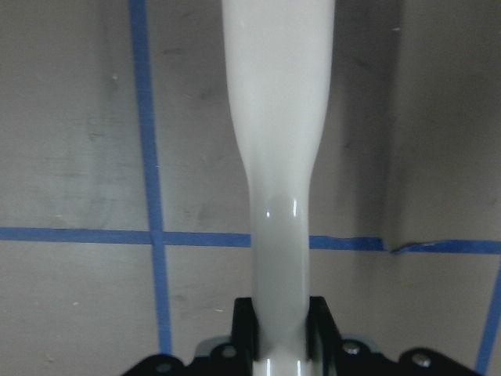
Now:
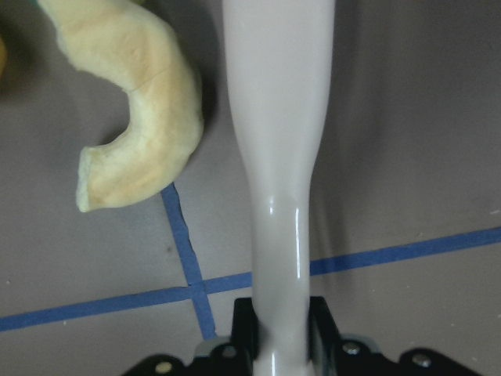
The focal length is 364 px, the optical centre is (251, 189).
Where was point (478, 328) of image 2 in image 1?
[58, 310]
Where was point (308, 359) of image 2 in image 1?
moved
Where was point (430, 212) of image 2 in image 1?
[6, 204]
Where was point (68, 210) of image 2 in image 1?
out of view
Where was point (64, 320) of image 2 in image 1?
out of view
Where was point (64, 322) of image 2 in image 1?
out of view
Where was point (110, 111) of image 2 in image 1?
out of view
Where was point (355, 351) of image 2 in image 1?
on the gripper
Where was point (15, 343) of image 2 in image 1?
out of view
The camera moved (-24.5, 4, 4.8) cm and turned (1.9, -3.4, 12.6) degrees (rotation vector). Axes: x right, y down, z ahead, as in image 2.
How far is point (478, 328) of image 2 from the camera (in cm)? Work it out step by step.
In image 1: (58, 310)
Lens distortion: small
With the camera's turn undone = (58, 310) rotated by (-1.9, 3.4, -12.6) degrees = (114, 357)
Parallax in x = 114 − 478 = -364 px
Pixels from centre = 114 − 251 = -137 px
Depth = (focal length × move right − pixels from centre × move ahead) / parallax = (364 × (-24.5) − (-137) × 4.8) / (-364) = (-8918 − (-657.6)) / (-364) = -8260.4 / (-364) = 22.7 cm
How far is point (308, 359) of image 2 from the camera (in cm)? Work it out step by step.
In image 1: it moved, so can't triangulate
Depth by eye ≈ 13.7 cm
